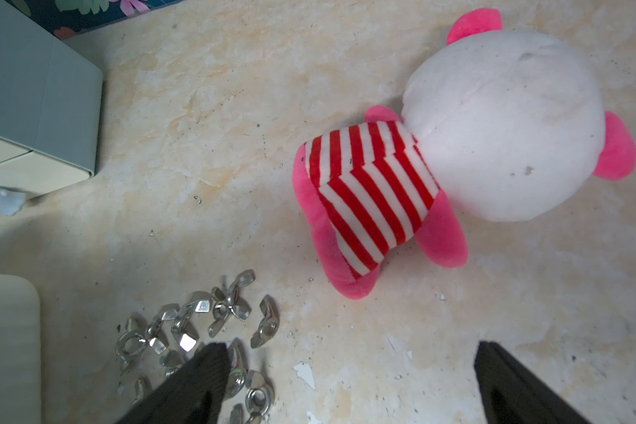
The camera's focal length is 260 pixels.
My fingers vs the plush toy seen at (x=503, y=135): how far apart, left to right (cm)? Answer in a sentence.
The TCP must translate sideways to align with the plush toy seen at (x=503, y=135), by 8.1 centimetres to the right.

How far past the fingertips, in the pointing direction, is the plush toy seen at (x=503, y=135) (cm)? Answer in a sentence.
Depth-wise, along the approach, the plush toy seen at (x=503, y=135) lies in front of the fingers by 7.2 centimetres.

